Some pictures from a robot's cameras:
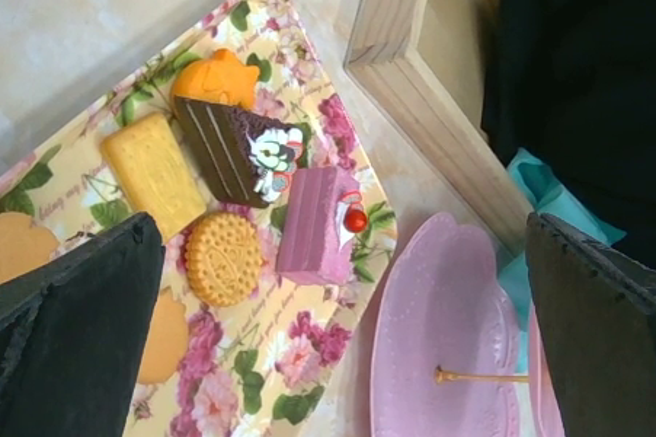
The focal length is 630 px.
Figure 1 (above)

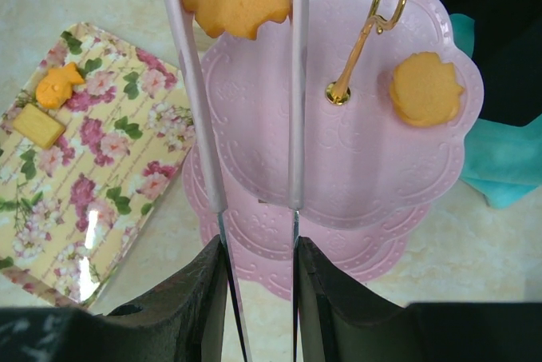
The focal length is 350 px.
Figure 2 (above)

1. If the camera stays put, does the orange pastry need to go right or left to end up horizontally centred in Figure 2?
right
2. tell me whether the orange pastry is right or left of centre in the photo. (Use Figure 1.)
left
